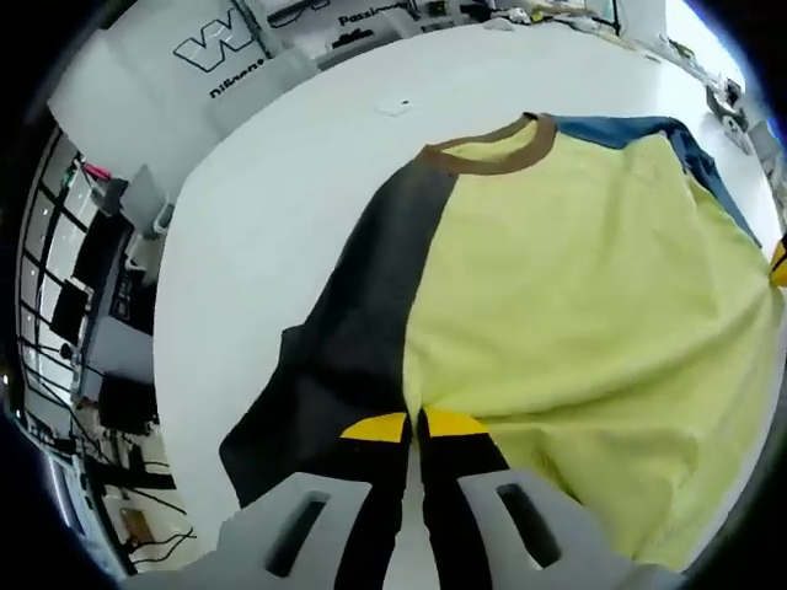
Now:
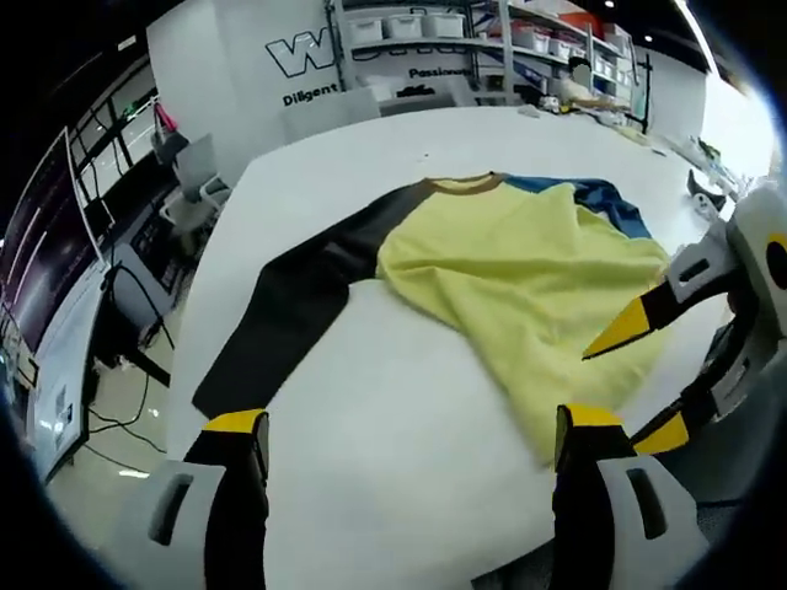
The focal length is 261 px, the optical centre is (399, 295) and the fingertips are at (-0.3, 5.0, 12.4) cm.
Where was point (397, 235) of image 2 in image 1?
[425, 323]
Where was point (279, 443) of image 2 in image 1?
out of view
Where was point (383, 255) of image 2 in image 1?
[411, 392]
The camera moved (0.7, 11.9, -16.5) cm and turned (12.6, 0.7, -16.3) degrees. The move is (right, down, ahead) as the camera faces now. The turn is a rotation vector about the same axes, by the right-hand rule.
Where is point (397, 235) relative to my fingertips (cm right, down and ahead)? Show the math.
In image 1: (425, 323)
Lens distortion: small
Corrected for the turn = (425, 323) rotated by (-12.6, -0.7, 16.3) degrees = (405, 389)
Shift in y = 389 - 235 = 154 px
Pixels from centre = 389 - 295 = 94 px
Depth = (focal length · move down - pixels from centre · move ahead) / shift = (261 · 11.9 - 94 · (-16.5)) / 154 = (3105.9 - (-1551)) / 154 = 4656.9 / 154 = 30.2 cm
Right of the camera = (x - centre x) · depth / focal length = (397 - 399) · 30.2 / 261 = -0.2 cm
Down from the camera = (y - centre y) · depth / focal length = (235 - 295) · 30.2 / 261 = -6.9 cm
From the fingertips = (right, down, depth) - fingertips = (-0.2, -6.9, 30.2) - (-0.3, 5.0, 12.4) = (0.1, -11.9, 17.8) cm
Is that point where the fingertips would close? no
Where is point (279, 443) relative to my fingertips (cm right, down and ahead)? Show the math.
In image 1: out of view, so can't triangulate
Depth by eye ≈ 16.7 cm
Right of the camera ≈ -9.5 cm
Down from the camera ≈ 11.7 cm
From the fingertips = (right, down, depth) - fingertips = (-9.5, 11.7, 16.7) - (-0.3, 5.0, 12.4) = (-9.2, 6.7, 4.3) cm
Is that point where the fingertips would close? no
